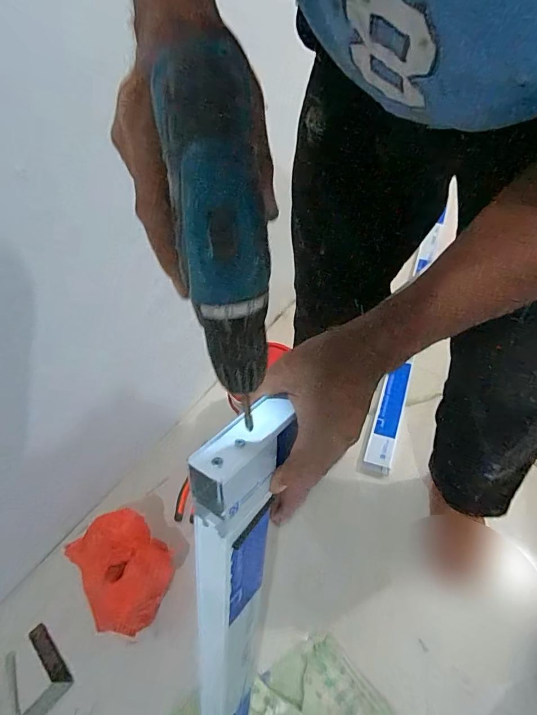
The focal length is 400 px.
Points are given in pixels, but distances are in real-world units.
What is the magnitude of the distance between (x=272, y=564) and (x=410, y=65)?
80.8cm

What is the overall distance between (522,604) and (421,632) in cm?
19.5

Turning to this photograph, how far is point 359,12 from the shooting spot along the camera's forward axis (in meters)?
0.212

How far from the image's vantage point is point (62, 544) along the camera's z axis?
876 mm

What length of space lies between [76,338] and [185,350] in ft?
0.902

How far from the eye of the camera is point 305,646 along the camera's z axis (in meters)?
0.708

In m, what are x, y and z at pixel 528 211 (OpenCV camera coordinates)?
(0.188, -0.106, 0.291)

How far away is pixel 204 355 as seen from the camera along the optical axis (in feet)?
3.303

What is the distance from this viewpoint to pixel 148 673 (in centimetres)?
71.7

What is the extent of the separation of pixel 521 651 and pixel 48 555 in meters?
0.919

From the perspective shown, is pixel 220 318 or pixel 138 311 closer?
pixel 220 318

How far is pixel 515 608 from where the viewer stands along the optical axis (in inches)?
28.94

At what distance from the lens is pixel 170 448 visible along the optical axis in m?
1.039

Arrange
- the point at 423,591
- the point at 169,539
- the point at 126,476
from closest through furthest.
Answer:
the point at 423,591 → the point at 169,539 → the point at 126,476

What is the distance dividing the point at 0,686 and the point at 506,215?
3.371 feet

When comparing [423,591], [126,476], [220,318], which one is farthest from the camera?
[126,476]

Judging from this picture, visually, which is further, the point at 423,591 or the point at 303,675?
the point at 423,591

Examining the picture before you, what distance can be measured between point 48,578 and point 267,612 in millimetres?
459

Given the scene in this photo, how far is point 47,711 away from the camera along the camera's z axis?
68.9 cm

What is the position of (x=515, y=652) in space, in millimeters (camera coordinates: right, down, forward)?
(428, 513, 699)

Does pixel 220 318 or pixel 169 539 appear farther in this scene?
pixel 169 539

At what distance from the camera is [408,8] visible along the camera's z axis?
7.38 inches

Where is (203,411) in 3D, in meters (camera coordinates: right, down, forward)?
(-0.173, 0.143, 1.075)
